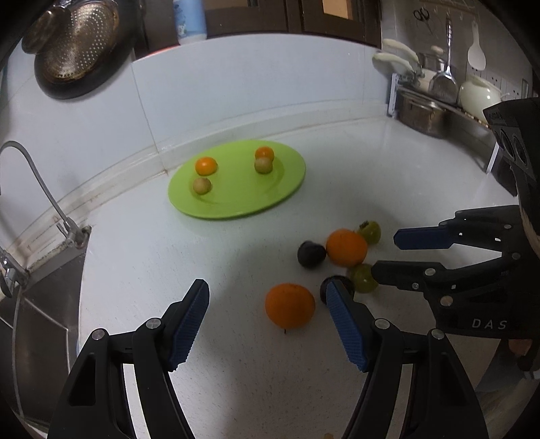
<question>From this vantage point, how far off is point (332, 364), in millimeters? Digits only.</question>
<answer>135</answer>
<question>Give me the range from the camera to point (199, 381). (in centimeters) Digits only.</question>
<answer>13.3</answer>
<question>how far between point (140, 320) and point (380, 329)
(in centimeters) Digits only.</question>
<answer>21.3</answer>
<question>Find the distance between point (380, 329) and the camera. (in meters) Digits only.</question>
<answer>0.067</answer>
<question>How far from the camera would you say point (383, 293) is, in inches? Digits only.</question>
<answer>6.7</answer>
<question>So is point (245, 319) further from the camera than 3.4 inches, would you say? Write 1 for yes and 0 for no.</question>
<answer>1</answer>
